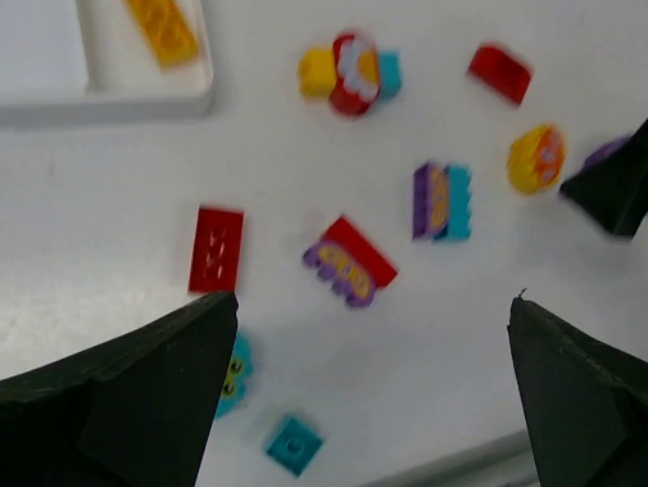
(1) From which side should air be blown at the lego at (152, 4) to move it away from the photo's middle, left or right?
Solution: right
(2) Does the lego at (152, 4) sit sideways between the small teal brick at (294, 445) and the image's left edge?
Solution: yes
